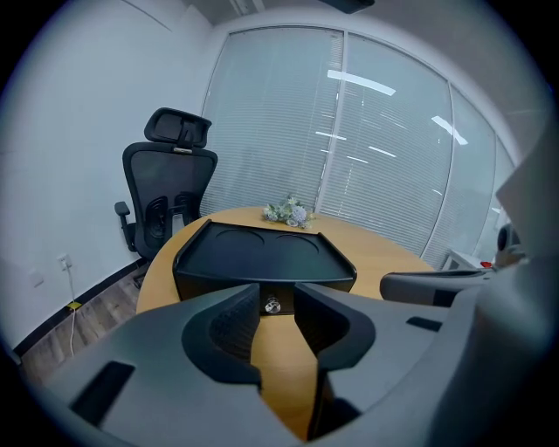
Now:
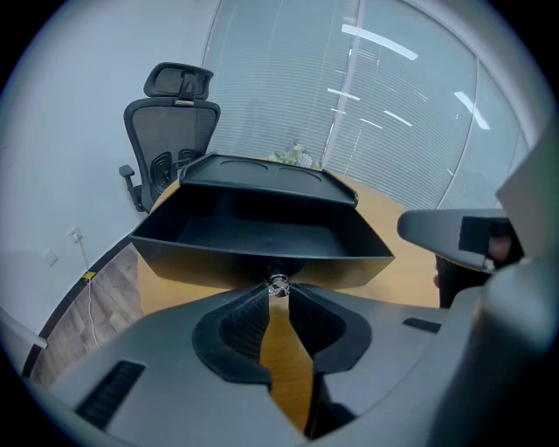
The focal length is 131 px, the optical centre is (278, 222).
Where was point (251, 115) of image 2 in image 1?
[246, 160]
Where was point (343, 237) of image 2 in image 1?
hidden
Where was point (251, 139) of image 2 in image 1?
[247, 183]
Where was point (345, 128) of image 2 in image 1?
[335, 168]
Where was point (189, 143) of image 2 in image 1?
[186, 189]
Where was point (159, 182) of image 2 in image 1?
[153, 224]
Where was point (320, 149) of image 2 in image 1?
[313, 188]
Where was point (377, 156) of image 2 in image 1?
[369, 190]
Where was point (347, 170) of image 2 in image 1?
[341, 207]
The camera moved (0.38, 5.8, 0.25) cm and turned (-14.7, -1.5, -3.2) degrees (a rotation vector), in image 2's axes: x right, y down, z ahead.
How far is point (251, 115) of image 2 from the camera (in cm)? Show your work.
Same point in image 1: (246, 160)
Lens distortion: too large to triangulate
Estimated depth ≈ 72.2 cm
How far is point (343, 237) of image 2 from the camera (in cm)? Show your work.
Same point in image 1: hidden, so can't triangulate
Estimated depth ≈ 16.6 cm
